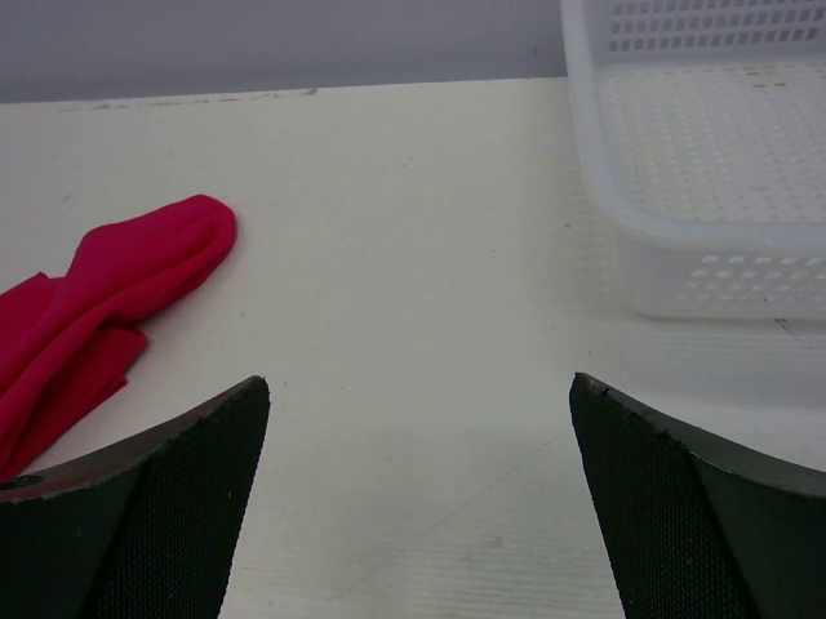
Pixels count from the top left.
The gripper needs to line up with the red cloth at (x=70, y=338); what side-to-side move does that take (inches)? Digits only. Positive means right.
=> -7.8
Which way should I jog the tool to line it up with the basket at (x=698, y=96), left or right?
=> right
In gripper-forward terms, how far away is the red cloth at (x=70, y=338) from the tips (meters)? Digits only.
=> 0.090
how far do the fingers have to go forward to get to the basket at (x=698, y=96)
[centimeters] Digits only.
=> 31.7
